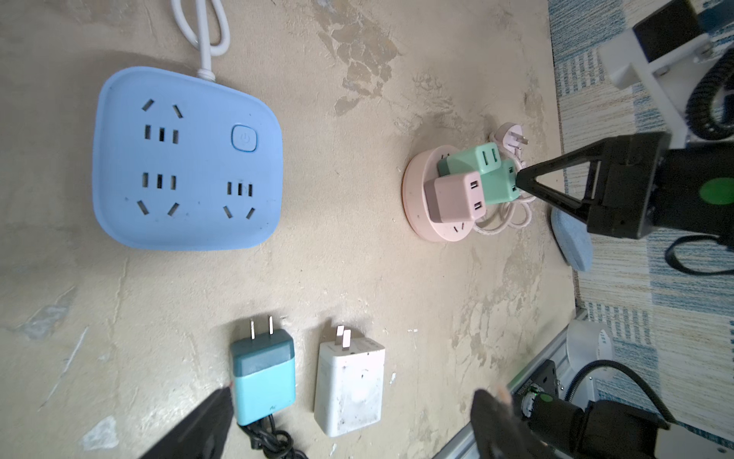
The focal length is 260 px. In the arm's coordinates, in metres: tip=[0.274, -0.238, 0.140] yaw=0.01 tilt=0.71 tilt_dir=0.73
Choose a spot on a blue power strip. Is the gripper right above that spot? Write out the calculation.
Blue power strip: pixel (186, 158)
Where the gripper would land: (268, 290)
Offset right in the picture ≈ -0.051 m
Offset up in the picture ≈ 0.084 m
Picture right, in the arm's axes = (cos(yaw), sin(yaw)) = (cos(0.01), sin(0.01)) = (1.000, 0.010)
Picture up, in the arm's axes = (-sin(yaw), cos(yaw)) = (-0.010, 1.000)
Move = offset right × picture right + offset up × picture up = -0.051 × (1.000, 0.010) + 0.084 × (-0.010, 1.000) = (-0.052, 0.083) m
Goal = tip + move = (0.274, -0.238) + (-0.052, 0.083) = (0.222, -0.155) m
Distance to move = √((-0.052)² + 0.083²) = 0.098 m
Lined up (within 0.02 m)? 0.098 ≥ 0.02, so no
